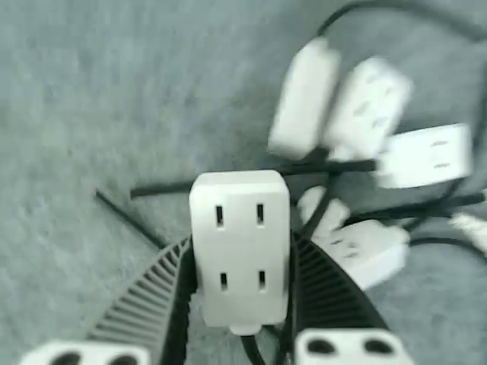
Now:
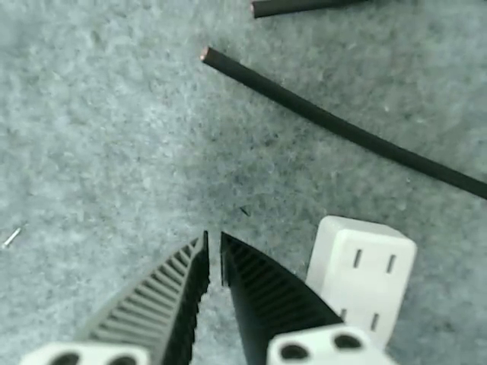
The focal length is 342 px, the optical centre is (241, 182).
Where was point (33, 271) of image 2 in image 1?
out of view
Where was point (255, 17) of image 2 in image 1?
[131, 197]
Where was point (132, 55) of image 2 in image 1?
[43, 216]
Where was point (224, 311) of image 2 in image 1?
out of view
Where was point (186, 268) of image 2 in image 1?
on the gripper
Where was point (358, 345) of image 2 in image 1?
on the gripper
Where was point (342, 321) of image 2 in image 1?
on the gripper
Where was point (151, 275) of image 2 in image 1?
on the gripper
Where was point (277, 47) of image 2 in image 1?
[146, 214]
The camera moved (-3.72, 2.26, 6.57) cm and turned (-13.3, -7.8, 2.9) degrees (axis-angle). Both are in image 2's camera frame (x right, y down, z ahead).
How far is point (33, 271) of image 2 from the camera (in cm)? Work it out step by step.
In image 1: out of view, so can't triangulate
Depth ≈ 13.2 cm
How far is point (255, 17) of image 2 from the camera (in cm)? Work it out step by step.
In image 1: (131, 197)
Lens distortion: small
Corrected for the turn = (131, 197) rotated by (13.3, 7.8, -2.9) degrees = (178, 122)
Disparity in y = 122 - 17 = 105 px
Pixels from centre = 122 - 182 = -60 px
Depth = (focal length · move down - pixels from centre · move ahead) / disparity = (342 · 2.26 - (-60) · 6.57) / 105 = (772.92 - (-394.2)) / 105 = 1167.12 / 105 = 11.1 cm
